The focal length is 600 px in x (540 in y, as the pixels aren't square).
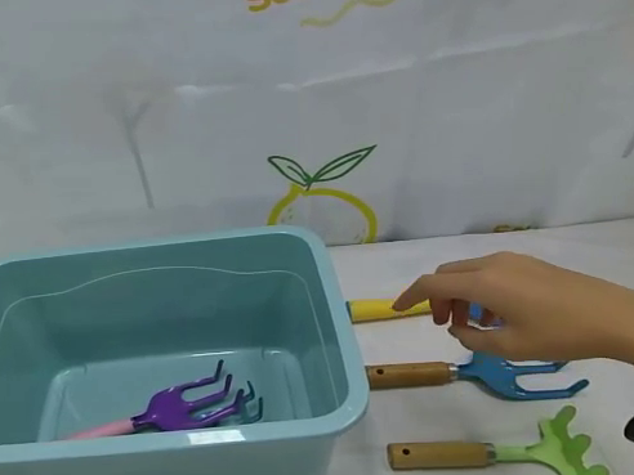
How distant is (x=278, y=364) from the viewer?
0.627 metres

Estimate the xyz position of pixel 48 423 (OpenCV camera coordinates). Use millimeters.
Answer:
(-264, 207, 557)

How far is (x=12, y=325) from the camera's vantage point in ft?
1.731

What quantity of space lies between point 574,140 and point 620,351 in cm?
37.0

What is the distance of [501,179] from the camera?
2.428ft

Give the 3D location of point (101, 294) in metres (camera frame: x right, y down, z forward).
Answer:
(-0.218, 0.065, 0.586)

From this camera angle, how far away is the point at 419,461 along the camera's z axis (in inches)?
21.12

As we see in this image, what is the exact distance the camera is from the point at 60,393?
0.580m

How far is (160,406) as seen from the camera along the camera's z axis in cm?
57.0

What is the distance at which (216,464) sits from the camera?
0.482 meters

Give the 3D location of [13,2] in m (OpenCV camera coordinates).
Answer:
(-0.259, -0.226, 0.483)

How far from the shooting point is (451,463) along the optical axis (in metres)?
0.537

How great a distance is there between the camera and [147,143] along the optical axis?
2.017 feet
